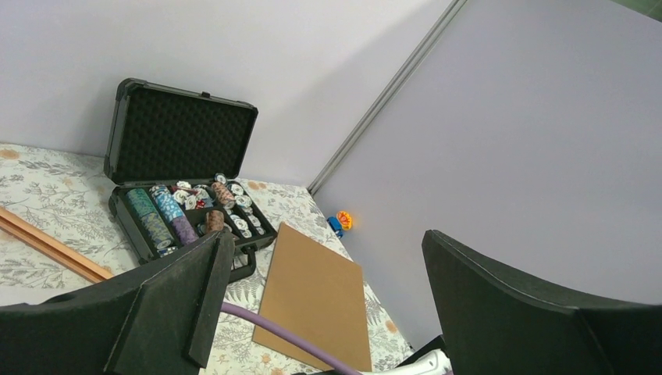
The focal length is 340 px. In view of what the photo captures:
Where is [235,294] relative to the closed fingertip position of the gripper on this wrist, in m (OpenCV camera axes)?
(-0.206, 0.202, 0.569)

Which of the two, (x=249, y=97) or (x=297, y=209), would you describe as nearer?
(x=249, y=97)

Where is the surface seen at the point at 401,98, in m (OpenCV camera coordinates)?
(0.229, -0.307, 1.114)

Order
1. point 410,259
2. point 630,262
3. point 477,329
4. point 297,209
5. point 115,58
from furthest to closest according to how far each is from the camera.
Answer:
point 297,209 > point 410,259 > point 630,262 > point 115,58 > point 477,329

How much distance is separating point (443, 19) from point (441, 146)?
0.390m

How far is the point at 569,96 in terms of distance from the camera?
0.814 meters

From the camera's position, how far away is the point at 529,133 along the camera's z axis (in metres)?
0.864

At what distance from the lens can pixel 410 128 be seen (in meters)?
1.086

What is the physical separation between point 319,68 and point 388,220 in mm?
521

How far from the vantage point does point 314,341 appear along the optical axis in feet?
2.454

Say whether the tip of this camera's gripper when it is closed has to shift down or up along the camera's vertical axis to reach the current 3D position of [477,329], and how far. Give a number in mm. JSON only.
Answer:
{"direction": "down", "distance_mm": 21}

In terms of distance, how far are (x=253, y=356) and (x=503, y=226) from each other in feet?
2.269

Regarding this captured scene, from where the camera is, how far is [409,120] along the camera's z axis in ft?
3.570

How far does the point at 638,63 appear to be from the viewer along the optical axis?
73.7cm

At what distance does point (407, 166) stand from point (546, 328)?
3.414 feet

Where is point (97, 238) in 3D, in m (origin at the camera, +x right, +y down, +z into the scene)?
(-0.441, 0.089, 0.623)

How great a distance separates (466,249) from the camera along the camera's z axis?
0.115m

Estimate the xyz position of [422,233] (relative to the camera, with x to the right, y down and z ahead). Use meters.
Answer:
(0.276, 0.129, 1.028)

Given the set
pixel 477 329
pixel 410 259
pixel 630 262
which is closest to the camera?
pixel 477 329

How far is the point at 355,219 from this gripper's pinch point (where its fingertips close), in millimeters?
1048

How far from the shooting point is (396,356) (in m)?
0.879

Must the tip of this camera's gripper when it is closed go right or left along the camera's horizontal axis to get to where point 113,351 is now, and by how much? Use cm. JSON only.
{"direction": "left", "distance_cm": 4.3}

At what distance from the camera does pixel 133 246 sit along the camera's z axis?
652 mm

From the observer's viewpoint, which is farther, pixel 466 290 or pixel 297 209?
pixel 297 209

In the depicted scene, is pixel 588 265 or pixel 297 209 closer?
pixel 588 265

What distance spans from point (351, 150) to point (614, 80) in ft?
2.461

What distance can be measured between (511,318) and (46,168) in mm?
857
